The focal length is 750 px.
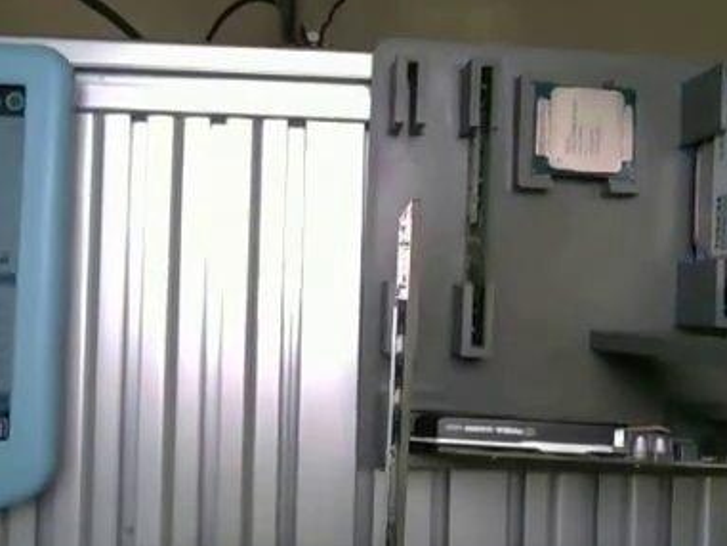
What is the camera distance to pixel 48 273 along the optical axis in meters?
0.337

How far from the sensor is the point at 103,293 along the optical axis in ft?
1.221

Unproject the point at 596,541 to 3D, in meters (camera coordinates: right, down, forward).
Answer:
(0.121, 0.140, 0.390)

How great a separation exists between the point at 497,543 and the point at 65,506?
219 millimetres

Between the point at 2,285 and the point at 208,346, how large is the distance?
0.332ft

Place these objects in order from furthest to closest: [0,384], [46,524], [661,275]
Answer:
[661,275]
[46,524]
[0,384]

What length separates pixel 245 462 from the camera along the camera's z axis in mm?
374

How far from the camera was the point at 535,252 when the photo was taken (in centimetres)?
38.7

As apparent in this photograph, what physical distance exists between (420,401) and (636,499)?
0.128 metres

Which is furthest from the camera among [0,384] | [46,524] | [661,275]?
[661,275]

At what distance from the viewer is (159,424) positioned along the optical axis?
1.218 ft

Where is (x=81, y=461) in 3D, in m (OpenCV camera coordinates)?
(-0.141, 0.094, 0.365)

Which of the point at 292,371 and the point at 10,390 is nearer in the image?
the point at 10,390

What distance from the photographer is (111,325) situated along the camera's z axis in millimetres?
372

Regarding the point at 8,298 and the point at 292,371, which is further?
the point at 292,371

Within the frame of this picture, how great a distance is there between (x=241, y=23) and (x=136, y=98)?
3.025ft

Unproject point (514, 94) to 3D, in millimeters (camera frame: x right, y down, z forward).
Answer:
(76, -90, 388)

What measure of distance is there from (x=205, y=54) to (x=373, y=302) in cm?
15.3

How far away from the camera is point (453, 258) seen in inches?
15.02

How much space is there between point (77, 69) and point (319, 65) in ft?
0.409

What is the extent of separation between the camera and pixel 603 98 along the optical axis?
38.1 cm

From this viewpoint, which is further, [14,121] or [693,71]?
[693,71]

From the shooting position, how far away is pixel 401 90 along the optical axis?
0.366m
